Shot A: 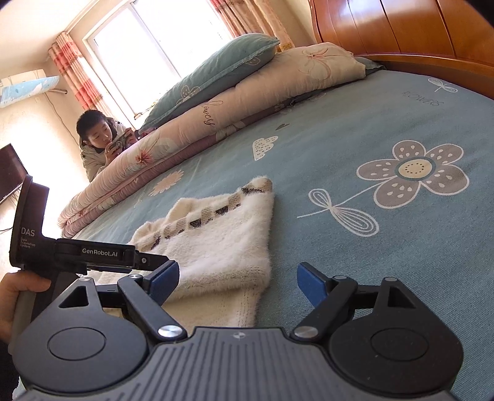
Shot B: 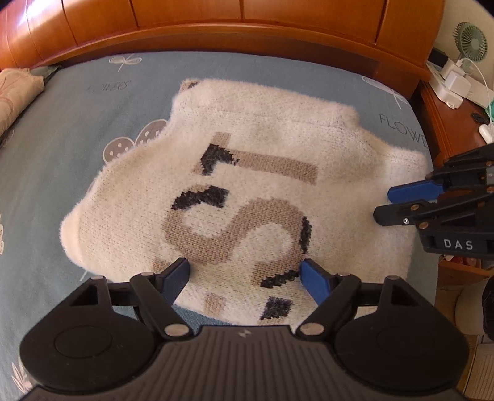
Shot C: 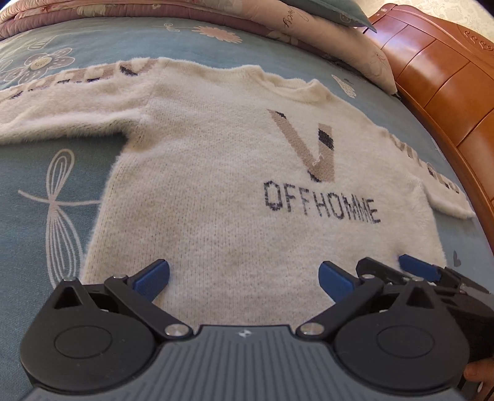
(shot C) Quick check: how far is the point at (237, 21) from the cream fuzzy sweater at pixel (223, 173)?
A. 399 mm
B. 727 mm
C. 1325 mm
B
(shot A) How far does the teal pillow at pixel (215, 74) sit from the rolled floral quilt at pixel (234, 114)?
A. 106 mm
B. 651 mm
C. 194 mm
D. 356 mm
C
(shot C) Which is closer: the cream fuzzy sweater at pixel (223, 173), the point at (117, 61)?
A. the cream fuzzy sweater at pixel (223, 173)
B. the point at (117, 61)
A
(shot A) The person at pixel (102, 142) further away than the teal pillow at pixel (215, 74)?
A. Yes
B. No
A
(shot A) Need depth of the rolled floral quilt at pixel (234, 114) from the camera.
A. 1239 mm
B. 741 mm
B
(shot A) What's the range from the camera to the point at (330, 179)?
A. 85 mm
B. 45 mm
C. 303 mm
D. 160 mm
C
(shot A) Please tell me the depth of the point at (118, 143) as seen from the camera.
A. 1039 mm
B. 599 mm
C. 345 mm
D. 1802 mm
A
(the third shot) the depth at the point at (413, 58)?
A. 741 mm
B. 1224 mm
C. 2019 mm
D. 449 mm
A
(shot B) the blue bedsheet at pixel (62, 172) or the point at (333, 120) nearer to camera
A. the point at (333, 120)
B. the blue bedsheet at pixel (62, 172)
A
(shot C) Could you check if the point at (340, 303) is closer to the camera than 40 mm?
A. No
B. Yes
A
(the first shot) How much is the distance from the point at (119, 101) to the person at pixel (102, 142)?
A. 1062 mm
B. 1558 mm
B
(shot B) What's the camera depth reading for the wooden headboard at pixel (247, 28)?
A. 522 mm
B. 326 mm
B
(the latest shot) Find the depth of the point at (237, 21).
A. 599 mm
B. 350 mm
A
